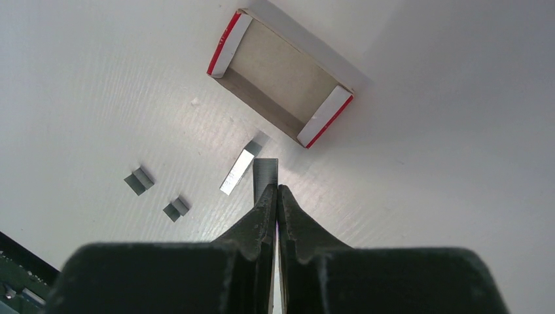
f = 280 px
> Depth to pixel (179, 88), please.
Approximately 16.8 centimetres
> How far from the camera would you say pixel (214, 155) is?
Approximately 18.2 centimetres
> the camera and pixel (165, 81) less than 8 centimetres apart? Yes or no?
No
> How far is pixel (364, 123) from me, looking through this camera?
Approximately 14.5 centimetres
